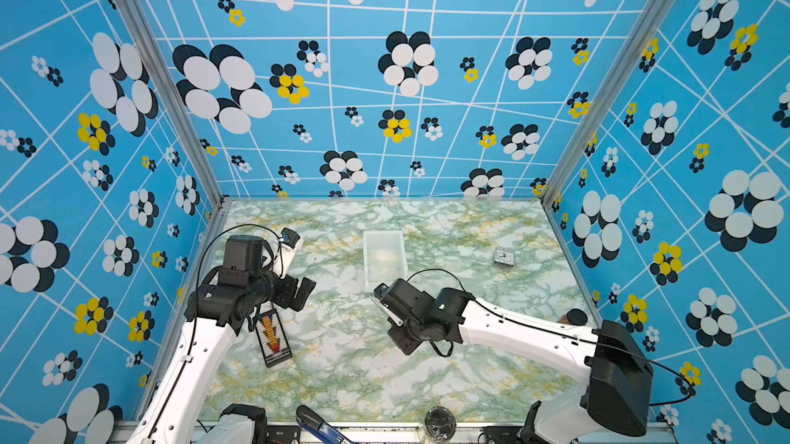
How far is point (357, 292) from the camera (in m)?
0.993
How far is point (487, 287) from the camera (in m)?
1.003
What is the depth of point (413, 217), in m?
1.177
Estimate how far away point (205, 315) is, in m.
0.491
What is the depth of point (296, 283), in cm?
66.5
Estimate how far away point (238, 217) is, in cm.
117.5
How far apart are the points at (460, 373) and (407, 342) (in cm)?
23.6
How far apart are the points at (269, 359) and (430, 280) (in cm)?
49.4
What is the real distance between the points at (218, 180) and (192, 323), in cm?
82.9
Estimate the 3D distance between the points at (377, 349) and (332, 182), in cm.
60.1
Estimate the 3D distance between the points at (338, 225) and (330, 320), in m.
0.342
